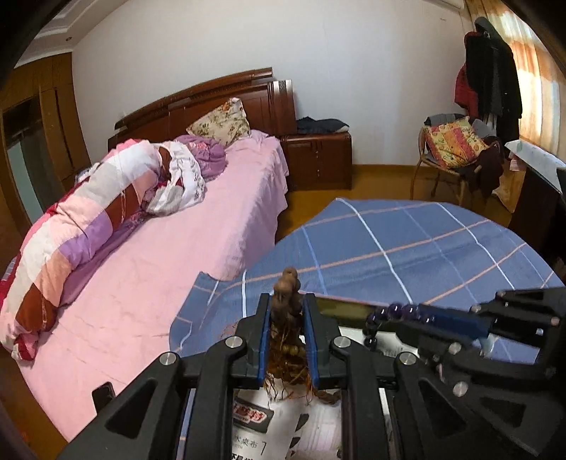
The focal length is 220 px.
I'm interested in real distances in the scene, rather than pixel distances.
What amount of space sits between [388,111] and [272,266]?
6.680 feet

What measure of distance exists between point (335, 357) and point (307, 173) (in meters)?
1.67

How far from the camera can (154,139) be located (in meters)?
1.59

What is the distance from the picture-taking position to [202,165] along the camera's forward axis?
3.141 feet

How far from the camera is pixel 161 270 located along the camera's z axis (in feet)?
1.68

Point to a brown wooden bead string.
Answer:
(287, 294)

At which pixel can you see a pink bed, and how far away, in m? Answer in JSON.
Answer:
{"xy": [142, 276], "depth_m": 0.499}

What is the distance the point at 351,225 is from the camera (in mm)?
311

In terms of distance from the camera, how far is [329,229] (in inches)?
12.24

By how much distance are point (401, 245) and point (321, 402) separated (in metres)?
0.23

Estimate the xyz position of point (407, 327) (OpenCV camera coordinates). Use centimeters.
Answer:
(7.4, 5.0, 11.1)

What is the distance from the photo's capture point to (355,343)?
7.7 centimetres

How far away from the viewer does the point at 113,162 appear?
581 millimetres

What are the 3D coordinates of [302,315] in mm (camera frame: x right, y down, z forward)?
(9, 36, 106)

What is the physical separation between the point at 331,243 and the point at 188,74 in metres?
2.13

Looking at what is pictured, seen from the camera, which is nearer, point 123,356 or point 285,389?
point 285,389

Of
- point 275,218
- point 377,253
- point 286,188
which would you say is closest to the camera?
point 377,253

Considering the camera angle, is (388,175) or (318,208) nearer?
(318,208)

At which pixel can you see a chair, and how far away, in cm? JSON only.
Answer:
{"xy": [428, 161], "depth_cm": 108.7}

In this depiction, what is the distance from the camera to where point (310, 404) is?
0.14 metres
